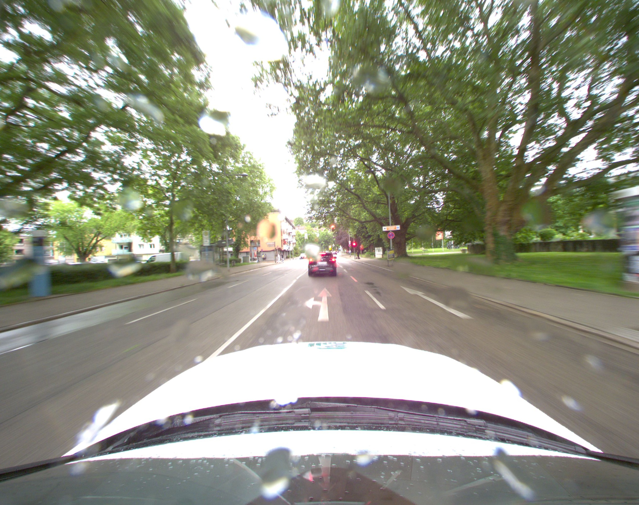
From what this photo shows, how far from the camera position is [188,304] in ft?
26.5

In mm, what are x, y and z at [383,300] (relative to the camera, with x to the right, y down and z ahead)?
(1832, 1524, 7395)

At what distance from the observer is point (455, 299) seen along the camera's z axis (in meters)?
7.37

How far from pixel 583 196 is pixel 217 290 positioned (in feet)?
79.3

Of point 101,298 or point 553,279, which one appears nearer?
point 553,279

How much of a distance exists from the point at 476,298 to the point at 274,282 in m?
9.04

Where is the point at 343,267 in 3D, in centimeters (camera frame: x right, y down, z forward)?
(185, 161, 2310)

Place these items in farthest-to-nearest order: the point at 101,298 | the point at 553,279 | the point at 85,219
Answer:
the point at 85,219
the point at 101,298
the point at 553,279

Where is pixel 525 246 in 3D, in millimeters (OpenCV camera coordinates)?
(26146, -534, 31029)

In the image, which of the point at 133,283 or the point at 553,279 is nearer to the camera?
the point at 553,279

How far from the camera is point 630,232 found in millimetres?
6621

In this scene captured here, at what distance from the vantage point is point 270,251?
56.8m

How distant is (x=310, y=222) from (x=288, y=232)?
43.2m

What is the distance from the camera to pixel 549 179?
12518mm

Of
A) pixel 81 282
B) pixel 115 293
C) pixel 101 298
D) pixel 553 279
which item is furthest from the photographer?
pixel 81 282

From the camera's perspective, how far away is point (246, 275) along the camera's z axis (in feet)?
62.9

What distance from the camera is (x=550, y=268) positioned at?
434 inches

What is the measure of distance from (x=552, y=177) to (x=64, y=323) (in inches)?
806

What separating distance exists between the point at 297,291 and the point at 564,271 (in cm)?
1120

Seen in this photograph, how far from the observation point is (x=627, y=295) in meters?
6.23

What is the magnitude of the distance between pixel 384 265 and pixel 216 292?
16.4 m

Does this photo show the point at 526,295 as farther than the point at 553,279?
No

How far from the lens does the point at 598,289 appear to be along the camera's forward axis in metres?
6.88
